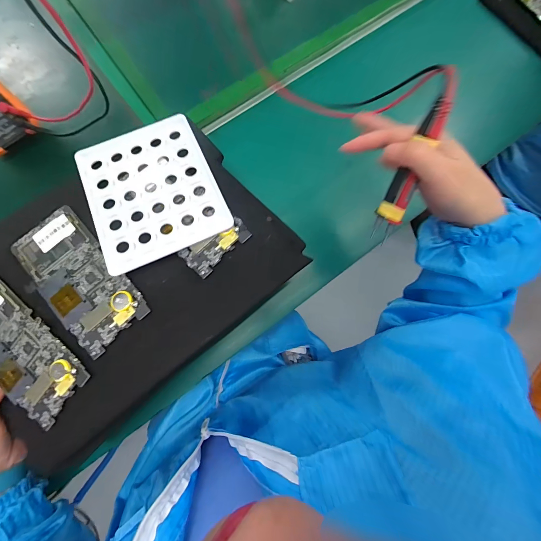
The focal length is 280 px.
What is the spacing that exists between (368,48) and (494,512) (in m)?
0.629

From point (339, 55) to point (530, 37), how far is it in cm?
34.0

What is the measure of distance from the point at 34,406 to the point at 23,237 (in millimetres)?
171

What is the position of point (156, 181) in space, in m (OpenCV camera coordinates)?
(-0.127, -0.098, 0.308)

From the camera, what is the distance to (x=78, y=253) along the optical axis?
0.290m

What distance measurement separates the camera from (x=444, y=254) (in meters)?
0.271

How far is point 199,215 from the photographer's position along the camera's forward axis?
294 mm

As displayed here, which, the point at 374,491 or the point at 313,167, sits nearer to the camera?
the point at 374,491

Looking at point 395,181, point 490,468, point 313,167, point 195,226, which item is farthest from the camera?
point 313,167

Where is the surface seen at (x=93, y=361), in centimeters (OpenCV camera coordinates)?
(-17.1, 8.8, 26.7)

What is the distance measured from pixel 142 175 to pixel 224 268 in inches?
5.63

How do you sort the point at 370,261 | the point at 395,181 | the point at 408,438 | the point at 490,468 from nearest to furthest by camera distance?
the point at 490,468 → the point at 408,438 → the point at 395,181 → the point at 370,261

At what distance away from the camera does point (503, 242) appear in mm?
241

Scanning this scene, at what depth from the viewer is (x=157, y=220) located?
0.961ft

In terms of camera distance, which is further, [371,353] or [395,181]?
[371,353]

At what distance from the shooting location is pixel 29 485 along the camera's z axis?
305mm

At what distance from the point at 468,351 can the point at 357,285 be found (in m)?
0.321

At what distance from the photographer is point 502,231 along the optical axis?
0.231m

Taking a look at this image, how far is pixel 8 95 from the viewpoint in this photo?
0.357 meters

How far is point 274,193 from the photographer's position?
47.8 centimetres

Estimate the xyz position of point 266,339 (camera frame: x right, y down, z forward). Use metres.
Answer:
(-0.007, 0.124, 0.500)

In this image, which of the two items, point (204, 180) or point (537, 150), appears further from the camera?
point (537, 150)

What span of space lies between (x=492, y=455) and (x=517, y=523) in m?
0.035
